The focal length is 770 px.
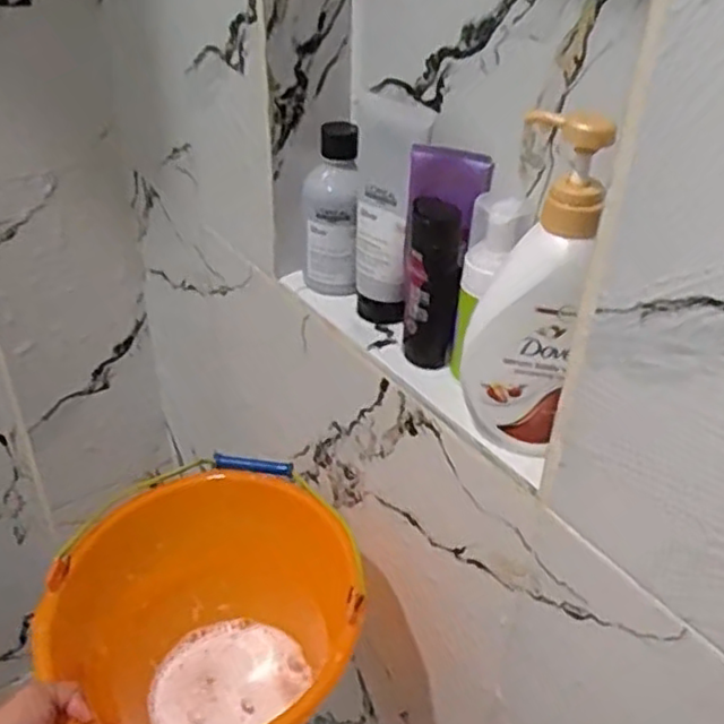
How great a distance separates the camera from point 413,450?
618mm

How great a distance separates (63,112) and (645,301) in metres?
0.78

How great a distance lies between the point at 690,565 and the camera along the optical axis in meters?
0.41

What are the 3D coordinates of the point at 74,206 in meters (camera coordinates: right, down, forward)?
(-0.357, -0.192, 0.964)

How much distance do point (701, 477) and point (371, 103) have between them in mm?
389

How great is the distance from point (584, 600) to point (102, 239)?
29.86 inches

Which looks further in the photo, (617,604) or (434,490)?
(434,490)

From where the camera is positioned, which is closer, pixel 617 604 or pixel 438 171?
pixel 617 604

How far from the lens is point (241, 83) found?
67.4 centimetres

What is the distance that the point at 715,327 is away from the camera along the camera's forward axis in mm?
354

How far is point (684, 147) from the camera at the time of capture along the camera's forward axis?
0.34 meters

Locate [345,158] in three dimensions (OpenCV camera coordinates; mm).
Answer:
(-13, -168, 646)

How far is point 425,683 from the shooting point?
743mm

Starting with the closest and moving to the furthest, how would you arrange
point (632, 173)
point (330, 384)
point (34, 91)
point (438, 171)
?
1. point (632, 173)
2. point (438, 171)
3. point (34, 91)
4. point (330, 384)

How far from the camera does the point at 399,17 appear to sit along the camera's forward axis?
0.62 metres

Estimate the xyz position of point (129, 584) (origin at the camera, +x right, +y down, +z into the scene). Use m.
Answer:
(-0.214, 0.206, 0.704)

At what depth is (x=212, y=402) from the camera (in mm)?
1232

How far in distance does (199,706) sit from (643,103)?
0.62 meters

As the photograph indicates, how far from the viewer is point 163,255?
0.98m

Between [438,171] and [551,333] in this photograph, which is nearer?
[551,333]

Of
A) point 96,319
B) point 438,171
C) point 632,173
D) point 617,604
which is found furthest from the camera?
point 96,319

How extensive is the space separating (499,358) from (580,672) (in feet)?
0.74

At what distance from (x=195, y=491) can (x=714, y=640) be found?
0.45 meters
